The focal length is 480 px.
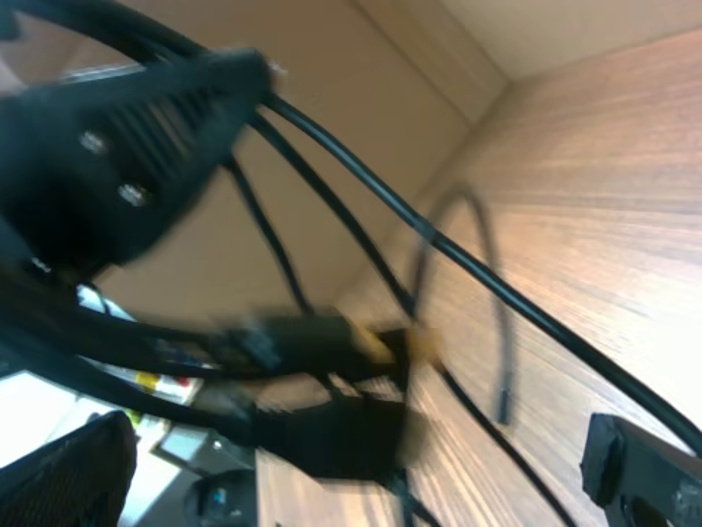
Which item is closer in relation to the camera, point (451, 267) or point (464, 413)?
point (464, 413)

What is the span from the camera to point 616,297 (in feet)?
1.231

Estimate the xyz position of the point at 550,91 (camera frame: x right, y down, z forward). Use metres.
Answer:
(0.308, -0.265, 0.717)

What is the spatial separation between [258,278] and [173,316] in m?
0.166

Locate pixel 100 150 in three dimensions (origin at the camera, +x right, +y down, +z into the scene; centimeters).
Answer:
(-8.4, -3.8, 16.1)

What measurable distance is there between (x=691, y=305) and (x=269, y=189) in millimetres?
679

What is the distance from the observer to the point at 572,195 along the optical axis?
50.9 centimetres

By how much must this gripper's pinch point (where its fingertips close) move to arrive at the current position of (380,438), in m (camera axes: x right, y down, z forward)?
(0.004, 0.008, 0.022)

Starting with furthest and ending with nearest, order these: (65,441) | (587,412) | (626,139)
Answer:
1. (626,139)
2. (587,412)
3. (65,441)

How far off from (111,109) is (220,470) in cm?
260.3

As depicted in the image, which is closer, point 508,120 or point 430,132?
point 508,120

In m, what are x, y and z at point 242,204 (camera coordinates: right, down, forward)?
(-0.192, -0.105, 0.845)

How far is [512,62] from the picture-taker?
0.825m

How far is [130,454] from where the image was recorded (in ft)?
0.308

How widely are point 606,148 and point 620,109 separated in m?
0.068

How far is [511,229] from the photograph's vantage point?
0.567 m

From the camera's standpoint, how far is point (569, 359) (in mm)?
375

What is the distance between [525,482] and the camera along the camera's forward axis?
1.114 ft

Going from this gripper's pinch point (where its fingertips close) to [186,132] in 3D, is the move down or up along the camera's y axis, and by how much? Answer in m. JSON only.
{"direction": "up", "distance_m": 0.079}

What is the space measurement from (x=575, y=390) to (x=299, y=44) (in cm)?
70.9

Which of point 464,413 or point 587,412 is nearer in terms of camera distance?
point 587,412

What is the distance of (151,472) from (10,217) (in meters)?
2.657

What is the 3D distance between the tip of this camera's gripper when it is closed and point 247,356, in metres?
0.030

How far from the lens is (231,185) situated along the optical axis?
2.742 ft

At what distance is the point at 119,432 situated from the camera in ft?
0.294

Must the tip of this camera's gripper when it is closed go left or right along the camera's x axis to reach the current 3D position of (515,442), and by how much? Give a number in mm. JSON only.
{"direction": "right", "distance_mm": 127}

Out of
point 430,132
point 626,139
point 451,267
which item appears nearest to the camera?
point 626,139
